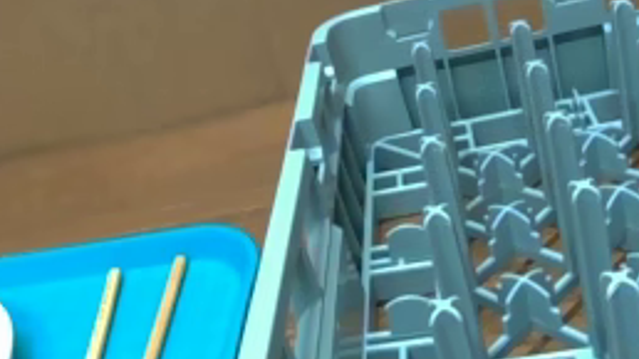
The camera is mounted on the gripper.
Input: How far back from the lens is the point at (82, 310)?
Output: 46.2 centimetres
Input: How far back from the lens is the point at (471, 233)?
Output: 41.0 centimetres
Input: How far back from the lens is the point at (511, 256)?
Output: 38.6 centimetres
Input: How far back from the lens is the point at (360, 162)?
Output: 47.6 centimetres
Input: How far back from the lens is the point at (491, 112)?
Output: 49.4 centimetres
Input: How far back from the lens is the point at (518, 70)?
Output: 45.2 centimetres
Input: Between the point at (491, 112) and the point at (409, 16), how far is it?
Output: 8.2 centimetres
